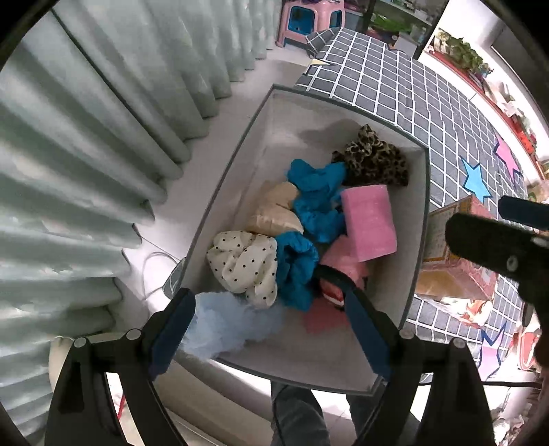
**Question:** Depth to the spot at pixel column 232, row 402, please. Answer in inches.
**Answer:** 23.6 in

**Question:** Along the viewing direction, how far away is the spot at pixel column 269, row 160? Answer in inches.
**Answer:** 10.9 in

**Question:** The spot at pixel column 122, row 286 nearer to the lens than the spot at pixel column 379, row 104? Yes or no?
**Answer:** no

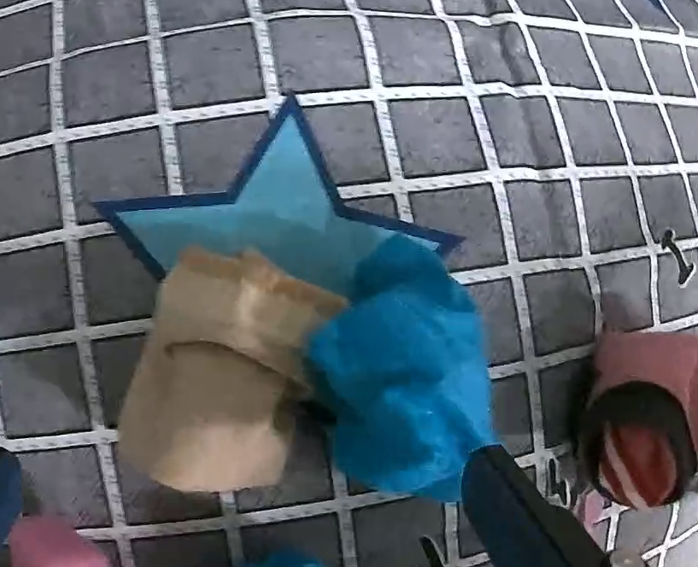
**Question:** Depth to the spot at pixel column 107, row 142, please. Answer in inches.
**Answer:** 7.1 in

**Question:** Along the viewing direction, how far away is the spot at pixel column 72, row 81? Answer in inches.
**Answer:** 7.0 in

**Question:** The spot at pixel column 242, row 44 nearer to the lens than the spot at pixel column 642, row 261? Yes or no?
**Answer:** yes

